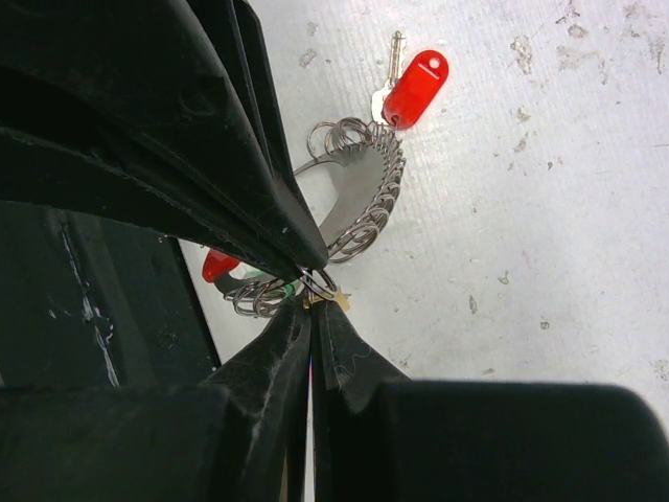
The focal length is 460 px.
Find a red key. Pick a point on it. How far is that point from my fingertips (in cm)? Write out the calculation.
Where the fingertips would meet: at (309, 306), depth ≈ 14.9 cm
Red key: at (424, 75), depth ≈ 25.5 cm
Forward = object depth − fingertip depth = 25.5 − 14.9 = 10.6 cm
Right of the fingertips ≈ 6.3 cm
Down from the fingertips ≈ -11.6 cm
Total distance = √(forward² + right² + down²) = √(10.6² + 6.3² + (-11.6)²) = 16.9 cm
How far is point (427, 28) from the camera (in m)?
0.259
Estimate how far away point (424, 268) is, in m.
0.270
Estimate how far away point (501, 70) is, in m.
0.259
